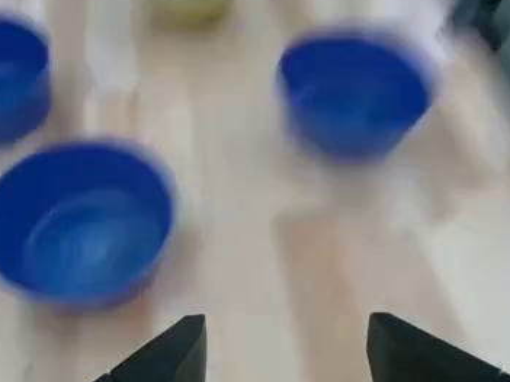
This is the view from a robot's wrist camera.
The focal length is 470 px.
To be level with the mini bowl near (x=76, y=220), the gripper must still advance 226 mm.
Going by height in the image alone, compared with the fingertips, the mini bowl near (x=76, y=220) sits higher.
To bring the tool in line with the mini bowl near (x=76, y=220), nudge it left.
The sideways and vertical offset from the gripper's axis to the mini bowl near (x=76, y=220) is 134 mm to the left and 35 mm down.
